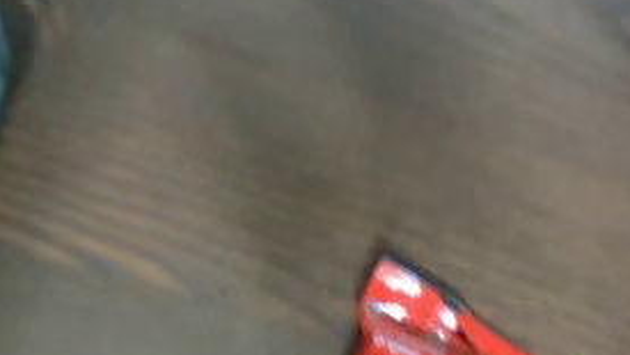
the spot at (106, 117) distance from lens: 0.43 metres.
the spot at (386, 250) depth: 0.42 metres.
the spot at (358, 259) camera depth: 0.42 metres.
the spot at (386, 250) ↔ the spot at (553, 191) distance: 0.11 metres.
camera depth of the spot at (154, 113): 0.43 metres.
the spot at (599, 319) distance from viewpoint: 0.42 metres.
